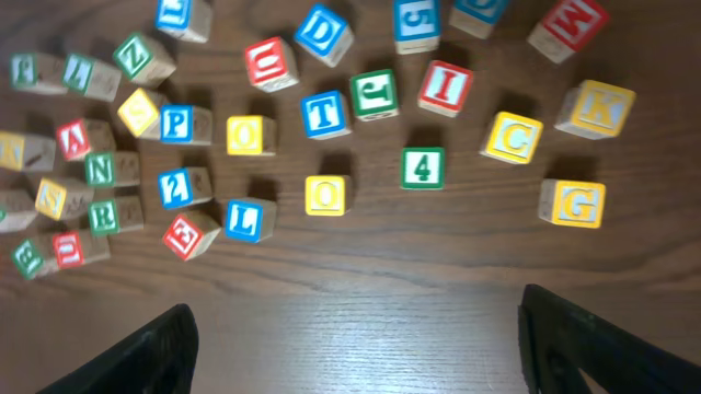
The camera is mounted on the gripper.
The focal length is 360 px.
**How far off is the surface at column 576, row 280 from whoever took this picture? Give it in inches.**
10.6 inches

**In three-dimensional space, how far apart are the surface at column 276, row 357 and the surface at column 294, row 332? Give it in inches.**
1.2 inches

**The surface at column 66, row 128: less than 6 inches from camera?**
no

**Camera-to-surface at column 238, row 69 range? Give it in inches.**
12.2 inches

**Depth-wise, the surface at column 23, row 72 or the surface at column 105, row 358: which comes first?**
the surface at column 105, row 358

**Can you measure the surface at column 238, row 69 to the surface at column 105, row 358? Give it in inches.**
11.2 inches

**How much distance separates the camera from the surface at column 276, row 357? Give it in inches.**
12.7 inches

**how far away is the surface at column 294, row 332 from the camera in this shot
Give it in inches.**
12.5 inches

